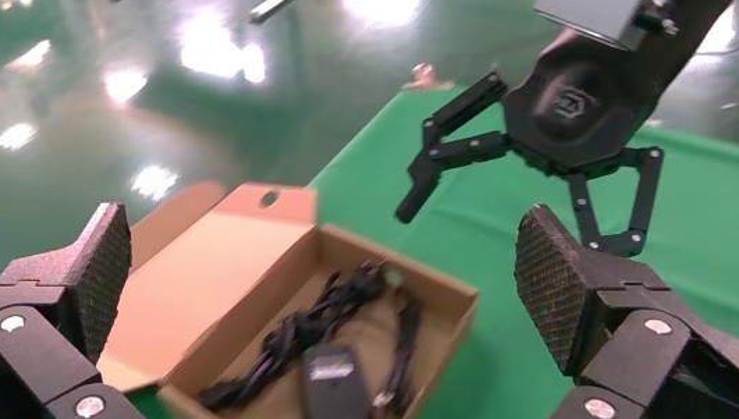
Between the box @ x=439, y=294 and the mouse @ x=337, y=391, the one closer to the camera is the mouse.
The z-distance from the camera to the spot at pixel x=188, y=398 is 0.52 m.
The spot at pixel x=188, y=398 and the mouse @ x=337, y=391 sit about 0.13 m from each other.
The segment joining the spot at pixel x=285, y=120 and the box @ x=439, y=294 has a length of 1.94 m.
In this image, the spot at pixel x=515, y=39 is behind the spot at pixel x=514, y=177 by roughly 2.18 m.
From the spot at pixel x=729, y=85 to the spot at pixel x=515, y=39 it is 0.89 m.
